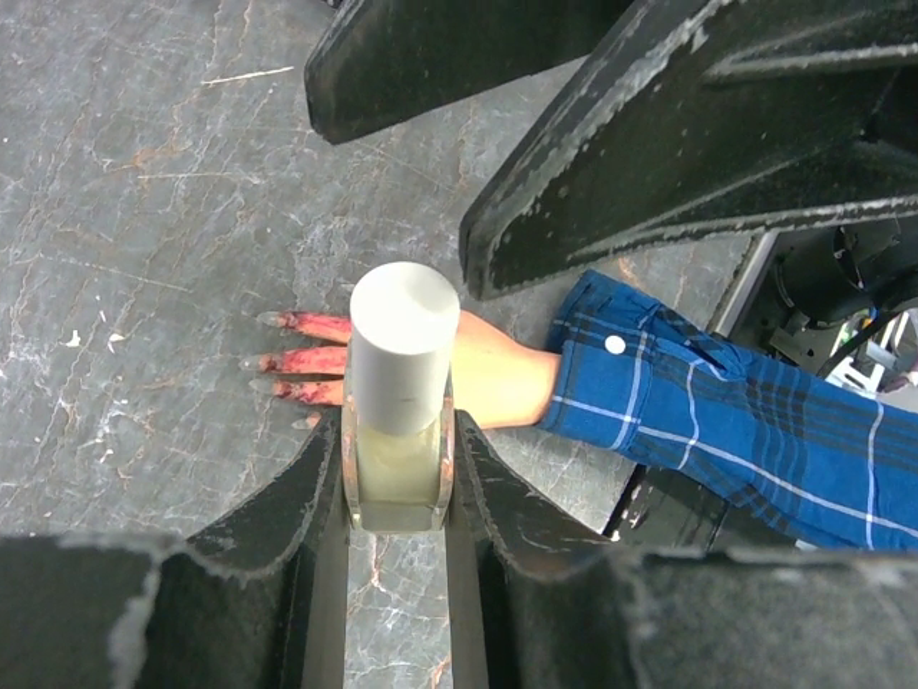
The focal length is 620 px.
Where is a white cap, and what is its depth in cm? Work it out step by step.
Pixel: (402, 300)
Opposite edges: (348, 346), (450, 350)
Apparent size = √((450 - 348)² + (350 - 346)²) = 102 px
Physical size ≈ 1.5 cm
Distance from the camera = focal length · physical size / apparent size = 620 · 1.5 / 102 = 9.1 cm
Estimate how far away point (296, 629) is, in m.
0.060
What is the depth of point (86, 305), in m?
0.397
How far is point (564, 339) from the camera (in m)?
0.403
